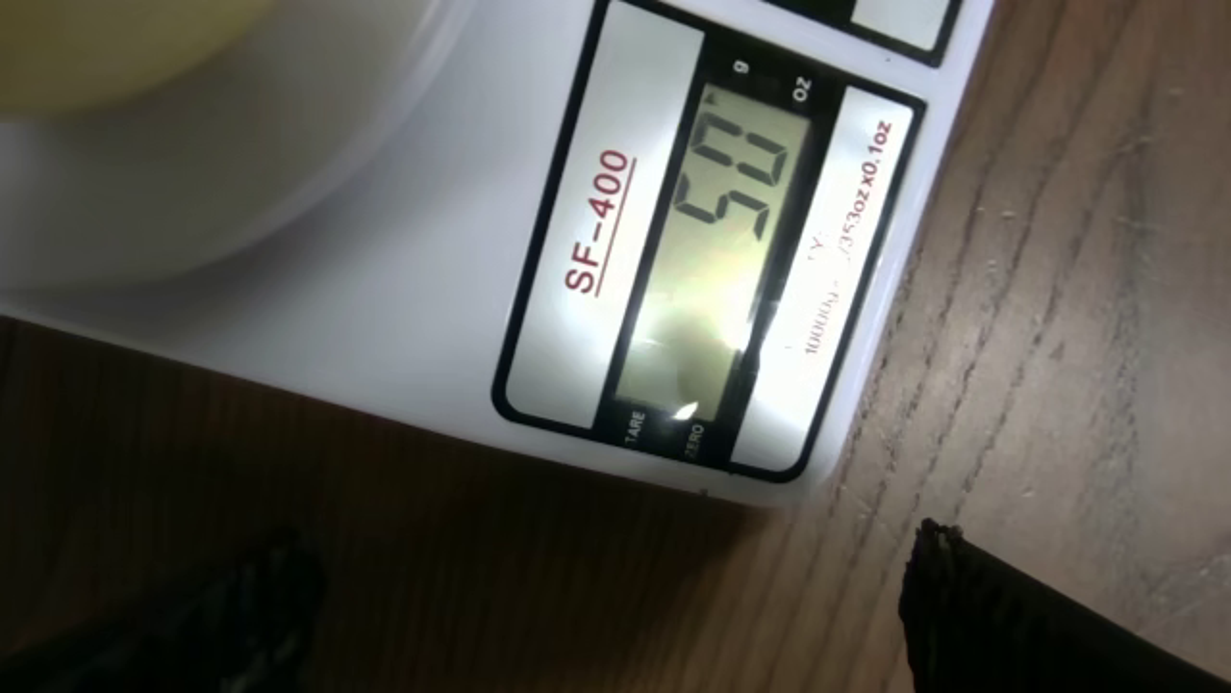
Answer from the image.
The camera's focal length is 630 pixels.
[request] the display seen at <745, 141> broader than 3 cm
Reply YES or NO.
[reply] NO
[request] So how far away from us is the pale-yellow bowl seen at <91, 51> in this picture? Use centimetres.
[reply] 7.4 cm
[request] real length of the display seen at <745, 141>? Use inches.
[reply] 2.0 in
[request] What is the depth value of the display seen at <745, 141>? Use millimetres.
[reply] 99 mm
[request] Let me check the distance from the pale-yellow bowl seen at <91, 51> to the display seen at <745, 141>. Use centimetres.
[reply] 8.7 cm
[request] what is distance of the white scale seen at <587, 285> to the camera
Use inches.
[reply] 3.9 in
